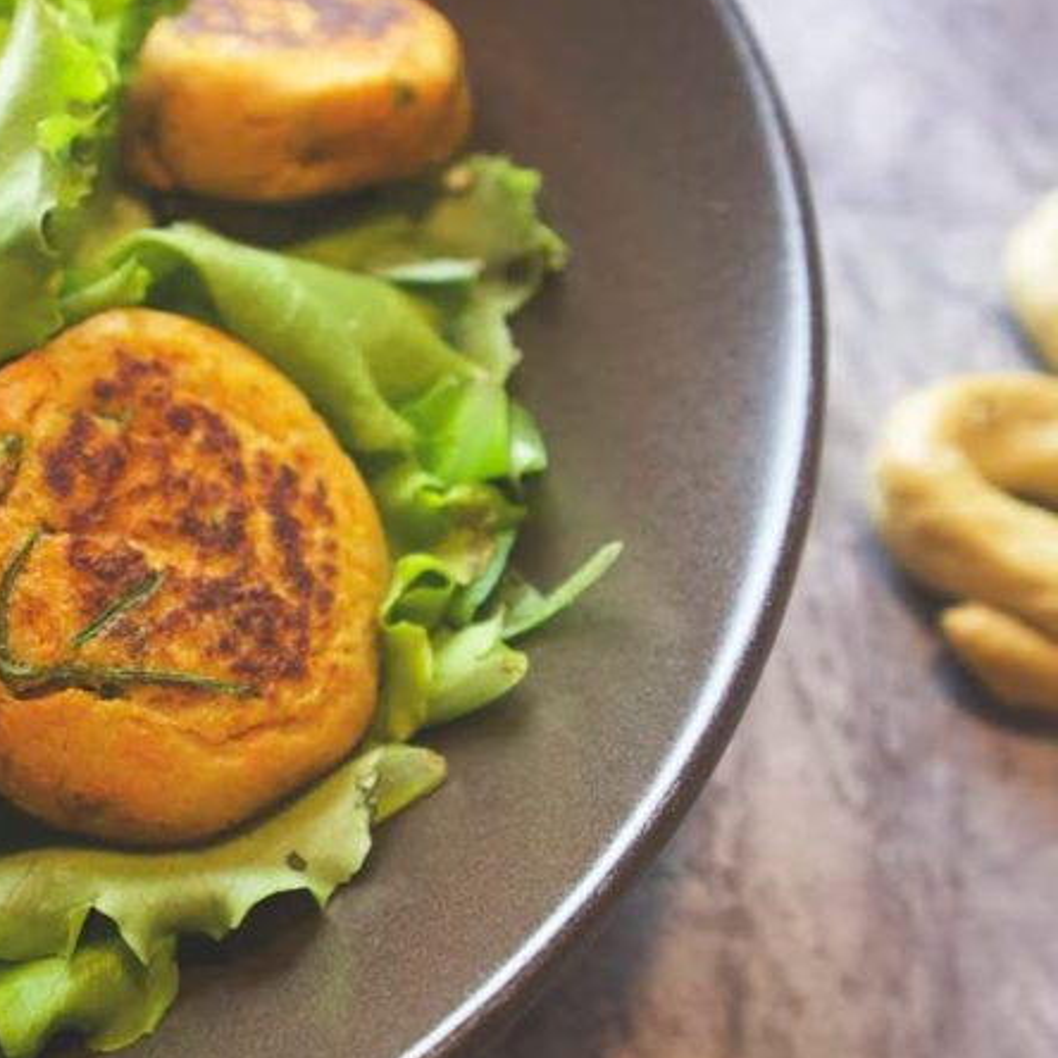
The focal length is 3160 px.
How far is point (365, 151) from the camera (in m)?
0.405
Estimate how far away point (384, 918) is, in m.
0.342
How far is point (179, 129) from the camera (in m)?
0.400
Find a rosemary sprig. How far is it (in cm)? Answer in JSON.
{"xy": [82, 670], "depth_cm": 35.0}
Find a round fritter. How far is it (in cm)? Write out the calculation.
Pixel: (144, 582)
Edges: (86, 325), (201, 835)
Size in pixels = sqrt((201 - 86)^2 + (835 - 325)^2) = 523 px
Real size ≈ 5.9 cm
Depth = focal length * real size / size in pixels = 3160 * 5.9 / 523 = 35.6 cm
